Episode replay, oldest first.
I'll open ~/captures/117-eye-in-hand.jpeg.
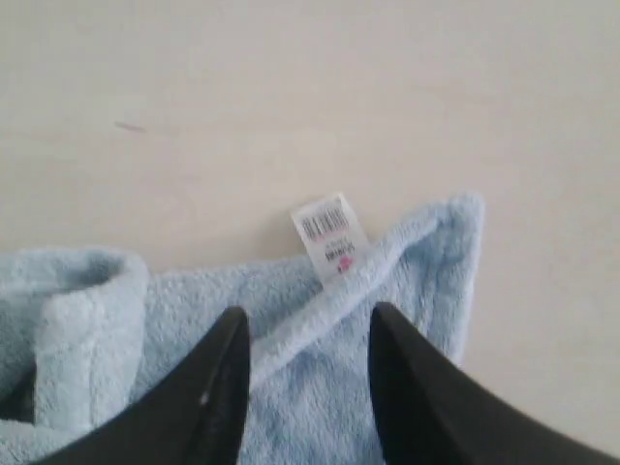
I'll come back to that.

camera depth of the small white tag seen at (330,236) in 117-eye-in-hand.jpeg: 233 millimeters.
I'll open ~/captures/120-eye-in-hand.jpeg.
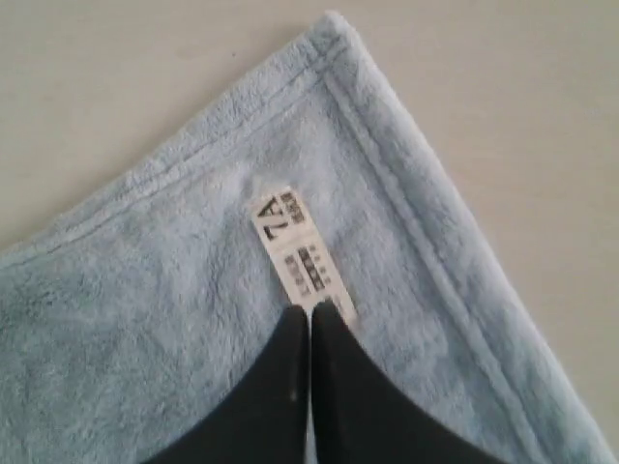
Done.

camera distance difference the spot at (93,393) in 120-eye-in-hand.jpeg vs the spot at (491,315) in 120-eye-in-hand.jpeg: 27 millimeters.
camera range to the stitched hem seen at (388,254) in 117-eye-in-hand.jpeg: 227 millimeters.
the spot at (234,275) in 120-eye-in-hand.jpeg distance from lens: 172 millimeters.
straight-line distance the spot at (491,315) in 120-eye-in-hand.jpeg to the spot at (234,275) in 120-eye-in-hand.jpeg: 87 millimeters.
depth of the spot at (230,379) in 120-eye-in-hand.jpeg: 166 millimeters.
